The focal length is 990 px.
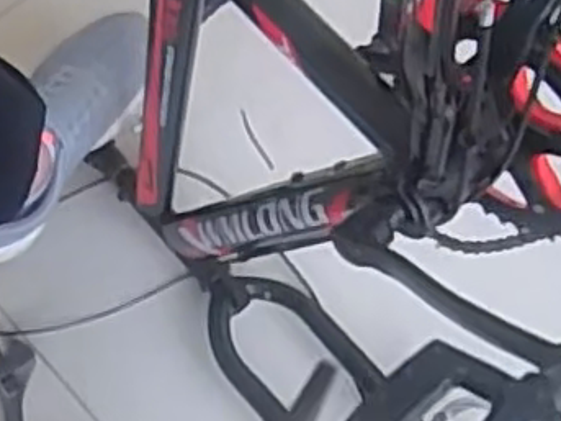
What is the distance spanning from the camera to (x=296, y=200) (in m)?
0.732

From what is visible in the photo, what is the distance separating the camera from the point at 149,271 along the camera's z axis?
1063 millimetres

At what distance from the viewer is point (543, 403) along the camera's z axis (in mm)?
425

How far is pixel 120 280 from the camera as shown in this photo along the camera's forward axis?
3.469 ft

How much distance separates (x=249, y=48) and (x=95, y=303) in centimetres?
35.2

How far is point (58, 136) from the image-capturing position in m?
0.878

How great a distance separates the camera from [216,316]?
3.356ft

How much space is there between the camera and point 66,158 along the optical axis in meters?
0.896

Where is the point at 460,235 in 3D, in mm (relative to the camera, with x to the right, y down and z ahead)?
(123, 16, 729)

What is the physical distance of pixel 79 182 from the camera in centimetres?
106.5

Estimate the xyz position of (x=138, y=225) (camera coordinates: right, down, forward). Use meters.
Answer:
(-0.156, 0.016, 1.072)

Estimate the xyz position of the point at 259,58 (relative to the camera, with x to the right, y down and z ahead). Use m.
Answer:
(-0.028, -0.181, 1.180)

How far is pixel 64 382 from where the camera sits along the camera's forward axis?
39.37 inches
